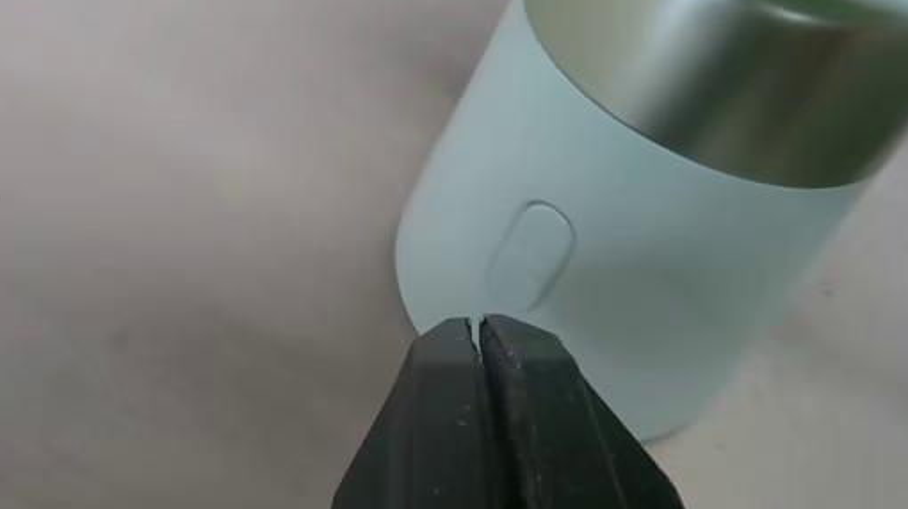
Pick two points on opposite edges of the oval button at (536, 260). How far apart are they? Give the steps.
Real size: about 1.1 cm
Edges: (503, 244), (560, 272)
Size in the image = sqrt((560 - 503)^2 + (272 - 244)^2) = 64 px
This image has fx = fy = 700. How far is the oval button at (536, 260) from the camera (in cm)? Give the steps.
Depth = focal length * real size / size in the image = 700 * 1.1 / 64 = 12.0 cm
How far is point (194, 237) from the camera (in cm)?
14.9
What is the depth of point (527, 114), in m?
0.11
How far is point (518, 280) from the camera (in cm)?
12.3
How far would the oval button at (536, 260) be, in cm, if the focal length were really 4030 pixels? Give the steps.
Depth = focal length * real size / size in the image = 4030 * 1.1 / 64 = 69.3 cm
